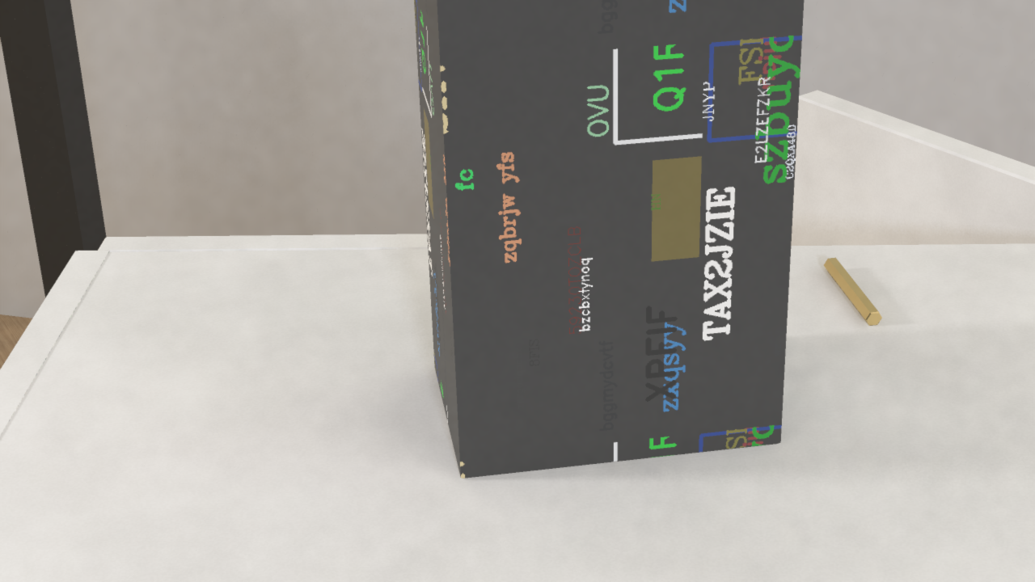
Prompt: Tell me the distance between the camera and the surface at [733, 575].
A: 51 mm
B: 216 mm
C: 445 mm
D: 105 mm
Response: C

Prompt: How much farther into the scene does the surface at [213, 2] lie than the surface at [563, 406]?
A: 2919 mm
B: 11685 mm
C: 5841 mm
Response: A

Prompt: depth of the surface at [894, 44]
A: 3053 mm
B: 4845 mm
Response: A

Prompt: Report the depth value at the surface at [648, 75].
A: 443 mm
B: 163 mm
C: 99 mm
D: 269 mm
Response: A

Prompt: Give the depth of the surface at [745, 116] relative to the camera.
A: 453 mm
B: 276 mm
C: 102 mm
D: 168 mm
Response: A

